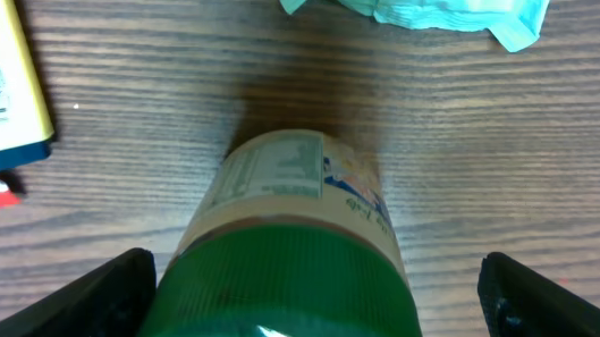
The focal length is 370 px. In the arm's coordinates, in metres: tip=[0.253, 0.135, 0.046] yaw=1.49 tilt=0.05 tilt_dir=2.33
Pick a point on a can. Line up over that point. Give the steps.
Can: at (286, 267)
Going straight down, the gripper lands at: (315, 169)
Gap right in the picture ~ -0.006 m
Gap up in the picture ~ 0.018 m, after correcting for the viewing angle (in raw pixels, the point is below the landing spot)
Picture right, in the arm's axes = (cos(yaw), sin(yaw)) = (cos(1.49), sin(1.49)) = (0.081, 0.997)
Picture up, in the arm's axes = (-sin(yaw), cos(yaw)) = (-0.997, 0.081)
Move = gap right * picture right + gap up * picture up = -0.006 * (0.081, 0.997) + 0.018 * (-0.997, 0.081) = (-0.018, -0.005) m
New position = tip + move = (0.253, 0.135) + (-0.018, -0.005) = (0.235, 0.130) m
Distance to move = sqrt((-0.018)**2 + (-0.005)**2) = 0.019 m
Lined up before moving (within 0.02 m)? 0.019 < 0.02, so yes
